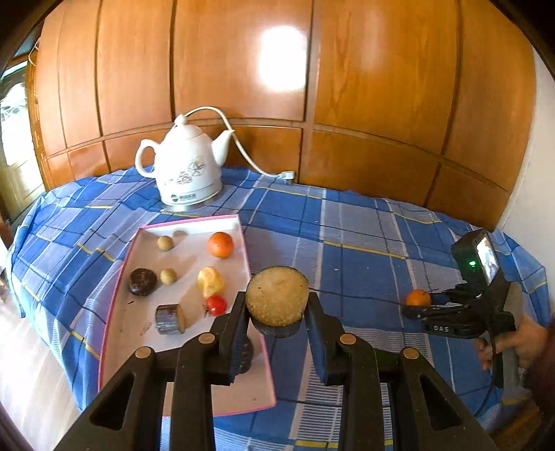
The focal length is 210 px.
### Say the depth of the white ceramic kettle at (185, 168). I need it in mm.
Approximately 374 mm.

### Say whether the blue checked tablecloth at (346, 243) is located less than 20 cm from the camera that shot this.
no

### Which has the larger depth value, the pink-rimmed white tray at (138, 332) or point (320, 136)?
That would be point (320, 136).

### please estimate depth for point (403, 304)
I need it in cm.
It's about 27.5 cm away.

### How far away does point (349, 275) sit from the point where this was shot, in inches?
It's 12.5 in away.

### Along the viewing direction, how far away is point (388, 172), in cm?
I'd say 49.5 cm.

